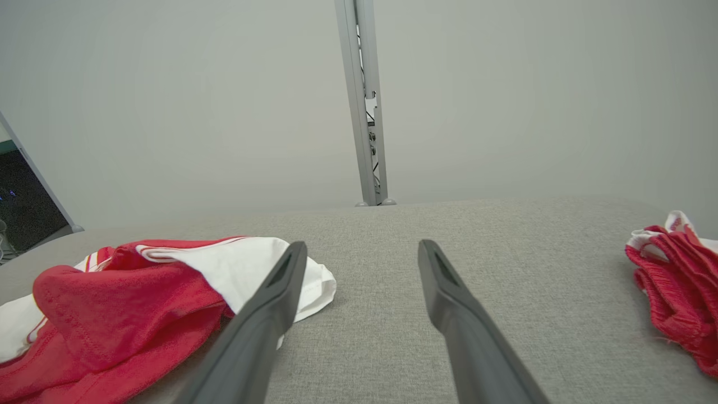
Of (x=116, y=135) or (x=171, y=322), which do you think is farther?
(x=116, y=135)

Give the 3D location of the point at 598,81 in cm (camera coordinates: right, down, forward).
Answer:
(47.9, -23.7, 52.5)

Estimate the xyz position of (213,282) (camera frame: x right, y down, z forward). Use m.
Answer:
(-0.093, 0.053, 0.178)

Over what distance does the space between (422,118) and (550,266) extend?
43.2 centimetres

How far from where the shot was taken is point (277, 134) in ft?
2.158

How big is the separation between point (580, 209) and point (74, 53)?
3.419 feet

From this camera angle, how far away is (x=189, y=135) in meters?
0.676

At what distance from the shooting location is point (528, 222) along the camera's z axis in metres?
0.331

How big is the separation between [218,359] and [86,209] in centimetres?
109.1

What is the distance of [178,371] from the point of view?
200 mm

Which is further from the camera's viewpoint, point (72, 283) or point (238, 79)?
point (238, 79)

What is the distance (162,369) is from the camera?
18.2 cm

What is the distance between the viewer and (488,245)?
295 millimetres

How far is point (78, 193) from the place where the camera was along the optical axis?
2.575 ft

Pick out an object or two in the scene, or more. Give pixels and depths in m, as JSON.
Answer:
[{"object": "garment", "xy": [140, 298], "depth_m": 0.184}]

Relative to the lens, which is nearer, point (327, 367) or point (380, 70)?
point (327, 367)

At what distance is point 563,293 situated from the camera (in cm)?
22.7

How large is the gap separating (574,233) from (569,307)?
0.124 meters
